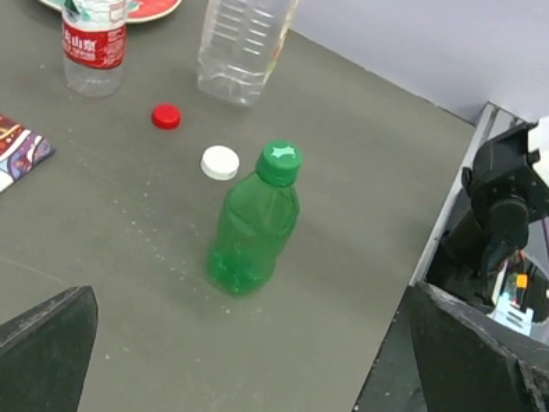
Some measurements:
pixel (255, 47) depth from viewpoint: 57.2 centimetres
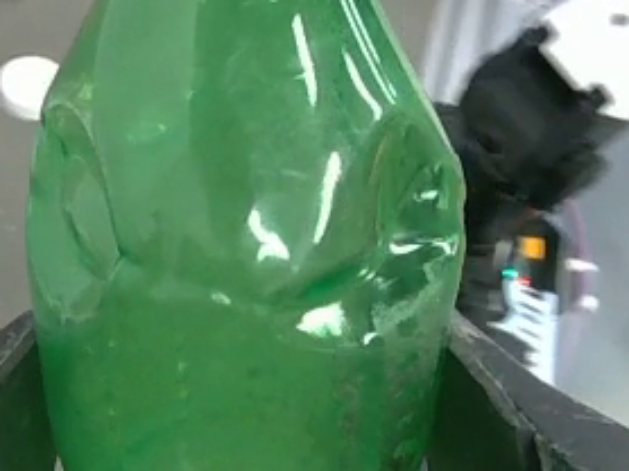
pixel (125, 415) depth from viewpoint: 11.3 centimetres
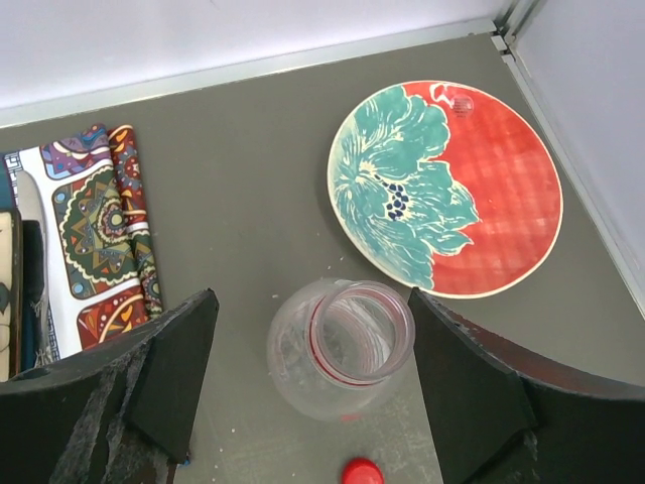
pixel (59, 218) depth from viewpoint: 34.2 centimetres
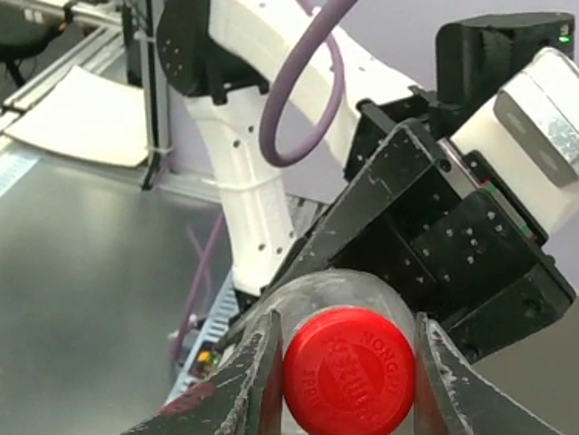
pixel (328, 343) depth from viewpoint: 12.3 centimetres
